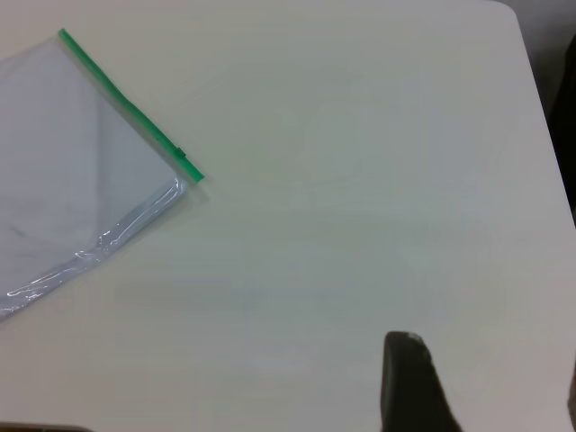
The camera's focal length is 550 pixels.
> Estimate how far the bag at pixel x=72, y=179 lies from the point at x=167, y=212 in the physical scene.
11.1 cm
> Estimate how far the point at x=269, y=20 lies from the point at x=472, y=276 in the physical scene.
41.1 cm
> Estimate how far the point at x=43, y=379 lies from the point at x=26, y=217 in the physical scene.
17.1 cm
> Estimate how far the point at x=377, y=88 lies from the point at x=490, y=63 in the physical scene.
14.7 cm
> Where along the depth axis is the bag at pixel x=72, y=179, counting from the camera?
58.2 cm
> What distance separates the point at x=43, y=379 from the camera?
47.6 cm
